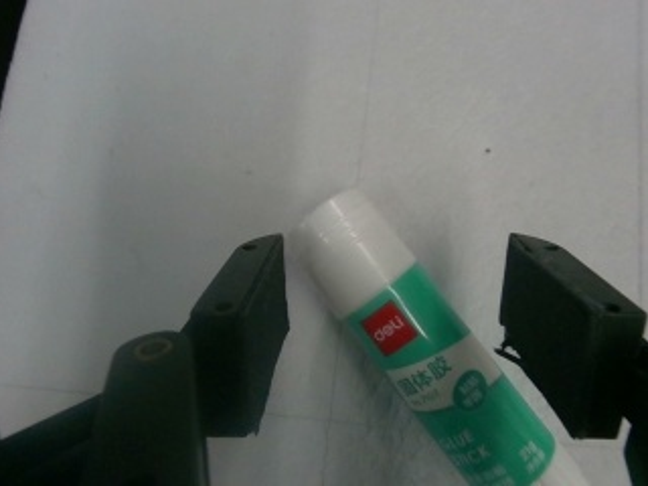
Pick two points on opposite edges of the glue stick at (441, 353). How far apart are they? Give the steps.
True size ≈ 2.3 cm
Edges: (397, 389), (470, 332)
Size in the image = √((470 - 397)² + (389 - 332)²) = 93 px
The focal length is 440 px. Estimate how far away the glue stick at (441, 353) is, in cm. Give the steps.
Depth = focal length × true size / size in the image = 440 × 2.3 / 93 = 10.9 cm
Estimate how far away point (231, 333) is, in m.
0.07
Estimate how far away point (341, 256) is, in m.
0.10
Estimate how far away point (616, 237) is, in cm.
13.7
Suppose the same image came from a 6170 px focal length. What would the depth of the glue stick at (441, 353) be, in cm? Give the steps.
Depth = focal length × true size / size in the image = 6170 × 2.3 / 93 = 152.6 cm
